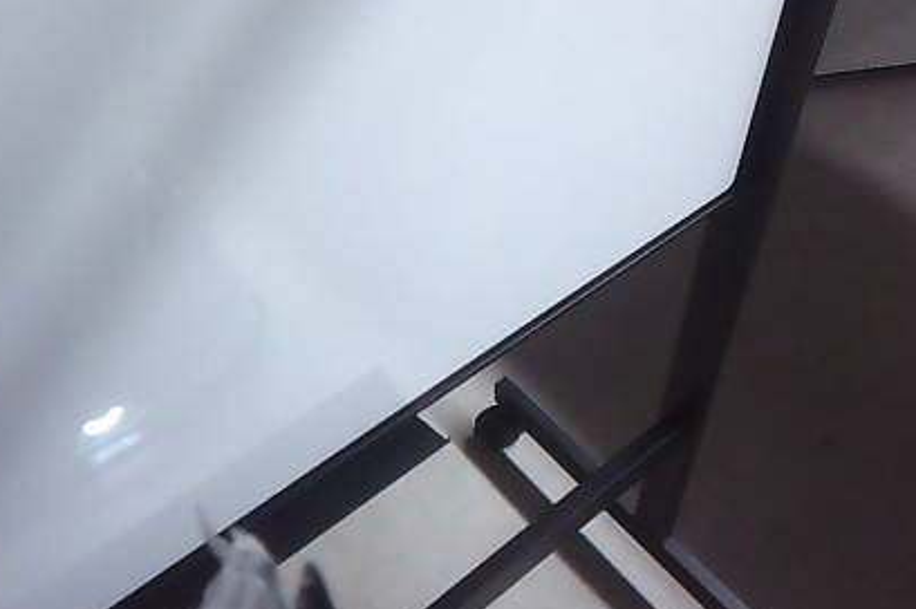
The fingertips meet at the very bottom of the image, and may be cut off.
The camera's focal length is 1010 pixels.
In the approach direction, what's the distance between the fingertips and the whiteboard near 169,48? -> 291 mm
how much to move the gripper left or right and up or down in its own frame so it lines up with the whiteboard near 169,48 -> Left 72 mm, down 55 mm
